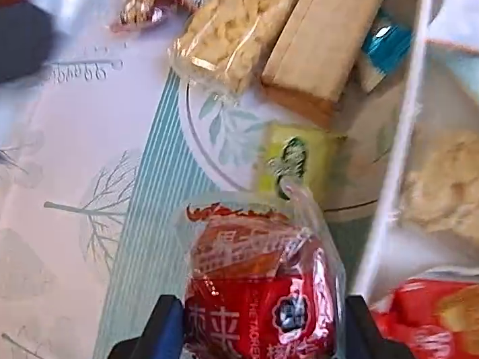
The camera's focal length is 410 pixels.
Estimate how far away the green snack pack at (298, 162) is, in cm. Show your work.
True size ≈ 4.3 cm
Opposite edges: (260, 154), (330, 170)
Size in pixels = sqrt((330 - 260)^2 + (170 - 154)^2) = 72 px
Depth = focal length * true size / size in pixels = 410 * 4.3 / 72 = 24.5 cm
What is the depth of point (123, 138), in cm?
30.0
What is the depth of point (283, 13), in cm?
26.1
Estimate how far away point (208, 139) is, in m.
0.279
